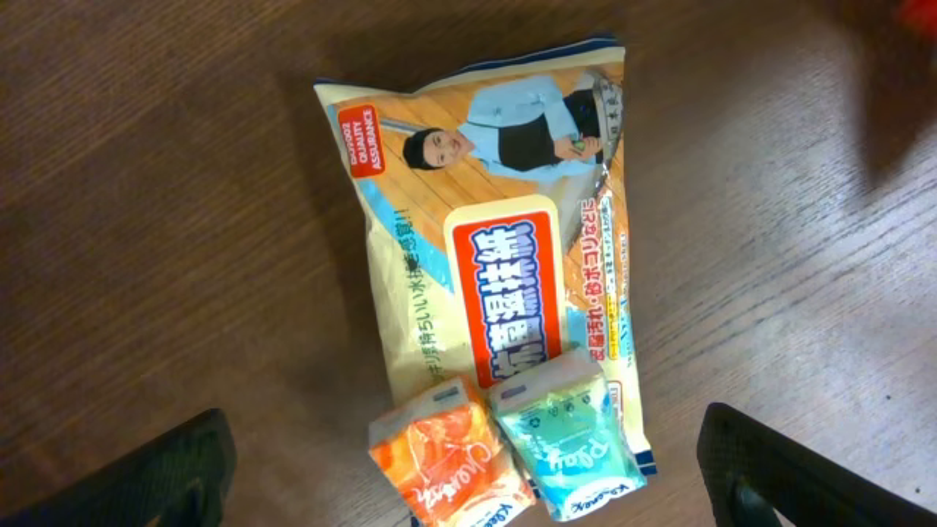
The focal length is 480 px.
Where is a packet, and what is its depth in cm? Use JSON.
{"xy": [441, 454], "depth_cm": 21.3}
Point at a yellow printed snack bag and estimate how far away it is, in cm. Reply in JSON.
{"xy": [483, 160], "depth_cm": 19.8}
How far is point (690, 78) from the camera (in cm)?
23.5
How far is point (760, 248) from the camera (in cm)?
25.9
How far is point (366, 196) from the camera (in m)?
0.202
